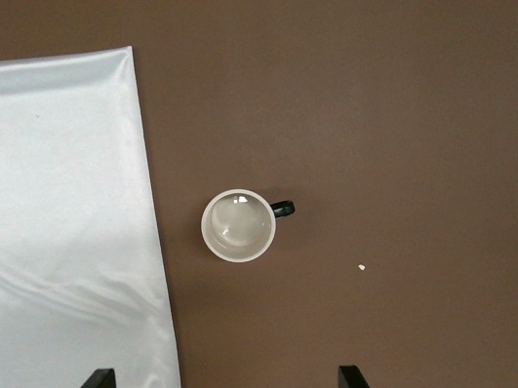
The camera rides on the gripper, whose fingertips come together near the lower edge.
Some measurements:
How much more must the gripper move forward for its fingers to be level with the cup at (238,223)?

About 0.405 m.

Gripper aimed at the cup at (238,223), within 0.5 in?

Nope.

